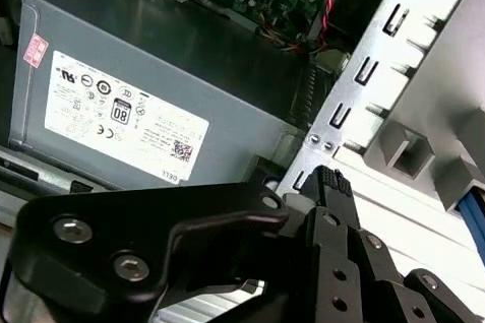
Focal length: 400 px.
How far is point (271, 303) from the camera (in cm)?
8.8
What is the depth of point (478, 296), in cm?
46.3
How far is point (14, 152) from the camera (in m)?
0.21
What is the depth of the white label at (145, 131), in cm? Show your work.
Actual size ≈ 7.7 cm
Edges: (49, 88), (197, 155)
Size in the image = sqrt((197 - 49)^2 + (155 - 88)^2) = 162 px
Distance = focal length * actual size / size in the image = 400 * 7.7 / 162 = 19.0 cm
